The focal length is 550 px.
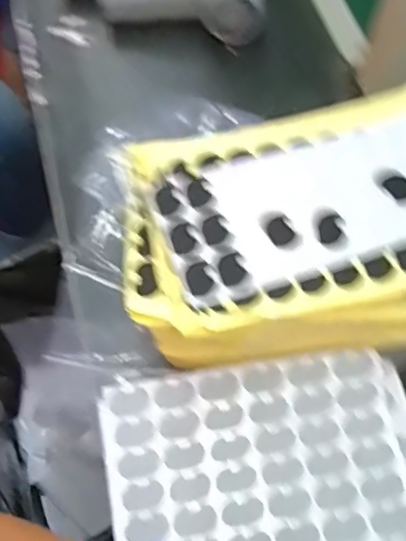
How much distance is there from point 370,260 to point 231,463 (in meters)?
0.165

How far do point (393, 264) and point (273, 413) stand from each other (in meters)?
0.131

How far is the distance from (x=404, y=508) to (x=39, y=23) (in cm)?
60.2

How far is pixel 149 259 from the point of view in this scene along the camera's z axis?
1.253 ft

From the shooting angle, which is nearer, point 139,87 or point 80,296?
point 80,296

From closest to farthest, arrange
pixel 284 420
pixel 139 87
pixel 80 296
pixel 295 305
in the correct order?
pixel 295 305, pixel 284 420, pixel 80 296, pixel 139 87

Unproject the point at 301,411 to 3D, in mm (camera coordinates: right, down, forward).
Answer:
(71, 100, 383)

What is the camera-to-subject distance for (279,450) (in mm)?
372

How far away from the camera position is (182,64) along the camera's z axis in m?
0.652

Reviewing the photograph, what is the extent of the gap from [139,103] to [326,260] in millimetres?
389

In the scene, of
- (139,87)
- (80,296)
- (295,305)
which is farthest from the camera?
(139,87)

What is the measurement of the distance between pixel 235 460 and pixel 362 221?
0.601 ft

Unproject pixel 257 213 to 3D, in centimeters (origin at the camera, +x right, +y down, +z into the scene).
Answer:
(3.7, -3.6, 37.9)

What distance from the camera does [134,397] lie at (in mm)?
386

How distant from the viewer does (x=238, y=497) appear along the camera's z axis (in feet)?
1.164

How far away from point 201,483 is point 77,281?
18.4 cm

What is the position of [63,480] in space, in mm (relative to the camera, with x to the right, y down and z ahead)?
(-224, 338, 860)

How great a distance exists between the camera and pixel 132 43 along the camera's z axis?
643mm

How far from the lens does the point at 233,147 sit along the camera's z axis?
412mm

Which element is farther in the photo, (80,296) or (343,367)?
(80,296)

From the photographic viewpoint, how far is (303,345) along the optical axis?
0.383m

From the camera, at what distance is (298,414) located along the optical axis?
1.248 ft
